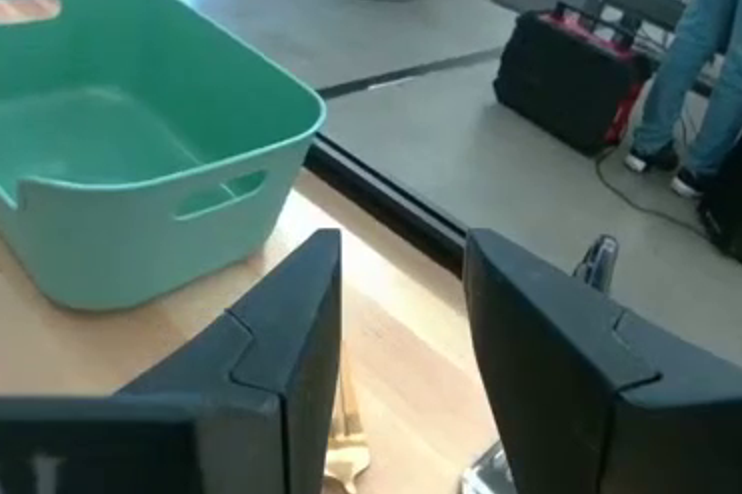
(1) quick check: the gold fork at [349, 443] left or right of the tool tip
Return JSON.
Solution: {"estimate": "left"}
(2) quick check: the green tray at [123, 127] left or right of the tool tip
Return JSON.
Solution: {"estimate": "left"}
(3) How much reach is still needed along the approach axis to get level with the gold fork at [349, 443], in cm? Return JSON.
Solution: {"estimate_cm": 9.8}
